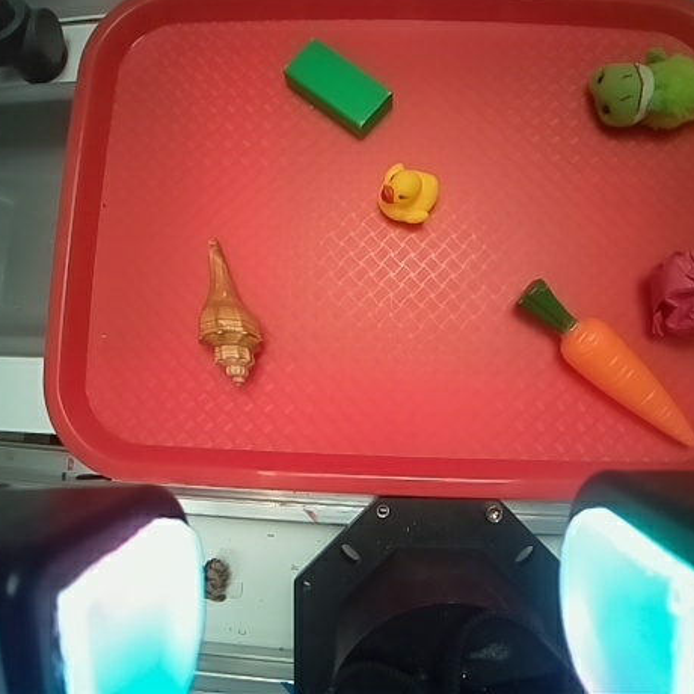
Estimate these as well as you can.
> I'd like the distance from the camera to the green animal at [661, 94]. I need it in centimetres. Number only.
27.1
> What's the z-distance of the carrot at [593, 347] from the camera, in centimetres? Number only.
25.9
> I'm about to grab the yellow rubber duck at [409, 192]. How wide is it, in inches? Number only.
1.2
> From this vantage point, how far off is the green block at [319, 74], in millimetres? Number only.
300
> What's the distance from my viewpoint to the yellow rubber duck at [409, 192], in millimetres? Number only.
283
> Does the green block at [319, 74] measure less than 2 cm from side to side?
No.
